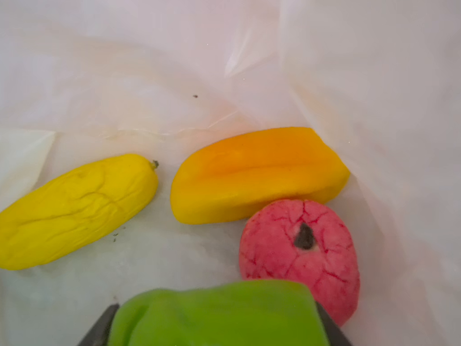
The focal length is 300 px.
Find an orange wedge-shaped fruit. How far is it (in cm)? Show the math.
Location: (254, 173)
Edge pixels: (170, 190), (339, 158)
Size in pixels = √((339 − 170)² + (190 − 158)²) = 172 px
Physical size ≈ 11.5 cm
Depth = focal length × physical size / size in pixels = 300 × 11.5 / 172 = 20.1 cm
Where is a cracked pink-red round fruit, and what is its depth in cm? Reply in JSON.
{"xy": [300, 253], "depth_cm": 15.7}
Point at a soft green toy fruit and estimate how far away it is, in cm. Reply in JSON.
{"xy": [221, 341], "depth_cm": 7.0}
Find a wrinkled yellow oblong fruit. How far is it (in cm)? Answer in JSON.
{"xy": [68, 211], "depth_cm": 20.3}
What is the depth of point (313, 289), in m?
0.148
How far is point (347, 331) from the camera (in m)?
0.181
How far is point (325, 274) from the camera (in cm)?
15.1
